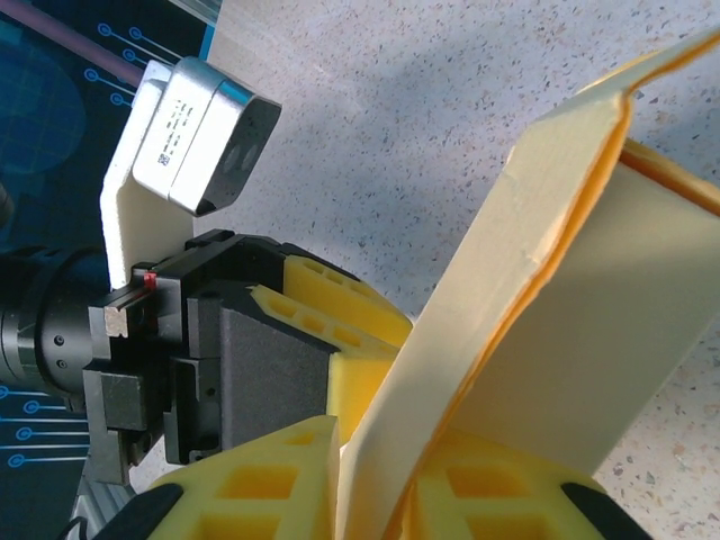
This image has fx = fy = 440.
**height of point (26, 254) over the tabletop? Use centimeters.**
17.1

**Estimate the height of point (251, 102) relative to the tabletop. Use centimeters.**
13.6

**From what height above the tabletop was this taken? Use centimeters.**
18.3

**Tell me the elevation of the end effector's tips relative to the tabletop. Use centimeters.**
11.4

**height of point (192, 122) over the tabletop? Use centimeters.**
14.8

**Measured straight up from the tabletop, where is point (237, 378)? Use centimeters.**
11.7

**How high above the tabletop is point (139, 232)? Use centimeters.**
14.6

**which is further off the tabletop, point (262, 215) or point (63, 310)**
point (63, 310)

